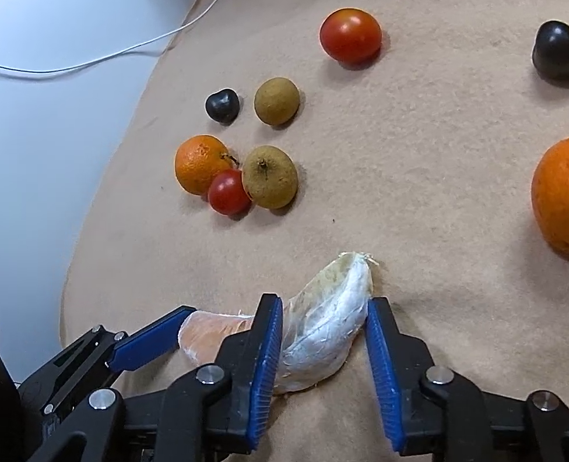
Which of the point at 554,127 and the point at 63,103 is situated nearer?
the point at 554,127

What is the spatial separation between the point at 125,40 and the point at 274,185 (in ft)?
1.13

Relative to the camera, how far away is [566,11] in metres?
0.10

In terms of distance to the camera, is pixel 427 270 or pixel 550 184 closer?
pixel 550 184

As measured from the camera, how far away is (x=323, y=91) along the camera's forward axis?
0.18m

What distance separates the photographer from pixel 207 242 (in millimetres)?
205

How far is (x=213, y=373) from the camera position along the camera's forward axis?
0.267 ft

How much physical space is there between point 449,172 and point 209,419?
11.3 cm

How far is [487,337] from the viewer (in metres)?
0.10

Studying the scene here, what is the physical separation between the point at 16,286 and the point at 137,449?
402mm

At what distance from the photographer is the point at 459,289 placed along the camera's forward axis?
0.11 meters

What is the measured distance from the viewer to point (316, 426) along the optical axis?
0.405ft

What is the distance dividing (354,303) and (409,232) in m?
0.03

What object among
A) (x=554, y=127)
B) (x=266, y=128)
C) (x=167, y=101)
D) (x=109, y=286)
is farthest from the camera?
(x=167, y=101)

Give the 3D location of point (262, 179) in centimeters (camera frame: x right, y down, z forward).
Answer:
(-1.0, -2.3, 16.0)

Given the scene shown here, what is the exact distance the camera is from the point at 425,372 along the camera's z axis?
7.7cm

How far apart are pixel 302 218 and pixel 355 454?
0.10m

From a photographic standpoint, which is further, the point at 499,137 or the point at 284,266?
the point at 284,266

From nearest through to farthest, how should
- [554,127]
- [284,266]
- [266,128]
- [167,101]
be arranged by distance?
[554,127]
[284,266]
[266,128]
[167,101]

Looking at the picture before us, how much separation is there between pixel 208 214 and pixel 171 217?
45mm

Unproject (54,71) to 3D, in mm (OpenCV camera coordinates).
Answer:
(-265, -173, 316)

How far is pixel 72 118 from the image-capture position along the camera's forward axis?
0.35 meters

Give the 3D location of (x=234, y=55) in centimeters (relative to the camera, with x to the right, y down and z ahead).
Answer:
(-4.4, -14.2, 26.7)
